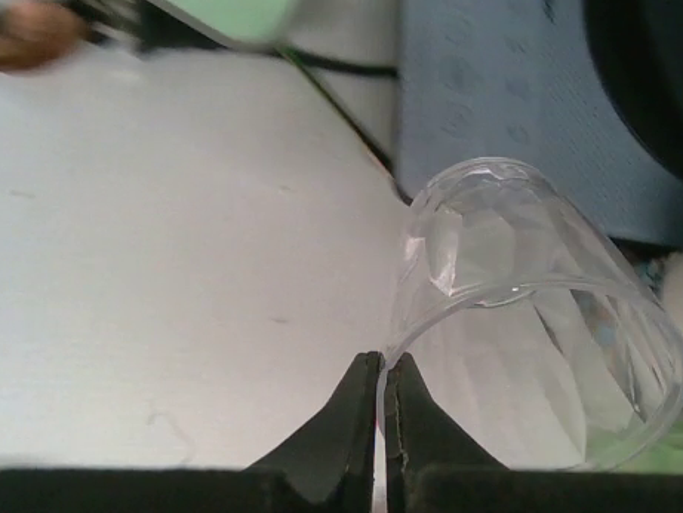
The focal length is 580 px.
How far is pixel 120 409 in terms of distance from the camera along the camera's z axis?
277 millimetres

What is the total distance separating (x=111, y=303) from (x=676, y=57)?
0.995 ft

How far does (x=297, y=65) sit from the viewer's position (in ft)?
1.119

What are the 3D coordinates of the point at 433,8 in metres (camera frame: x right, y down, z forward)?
(0.050, -0.133, 0.320)

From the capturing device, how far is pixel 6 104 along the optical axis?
0.294 meters

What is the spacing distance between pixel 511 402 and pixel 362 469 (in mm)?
124

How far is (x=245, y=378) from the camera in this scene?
29.6cm

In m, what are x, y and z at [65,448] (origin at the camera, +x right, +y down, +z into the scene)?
(-0.126, 0.088, 0.267)

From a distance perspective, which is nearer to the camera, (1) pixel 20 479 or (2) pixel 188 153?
(1) pixel 20 479

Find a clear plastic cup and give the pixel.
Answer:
(542, 341)

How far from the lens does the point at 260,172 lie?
12.70 inches

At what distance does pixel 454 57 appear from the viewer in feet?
1.044

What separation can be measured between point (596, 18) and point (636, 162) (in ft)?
0.293

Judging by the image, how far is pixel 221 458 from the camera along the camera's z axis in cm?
28.4

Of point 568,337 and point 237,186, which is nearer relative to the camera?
point 568,337

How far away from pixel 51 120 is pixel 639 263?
337 mm

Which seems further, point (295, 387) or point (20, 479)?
point (295, 387)

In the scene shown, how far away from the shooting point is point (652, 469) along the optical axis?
0.976 ft
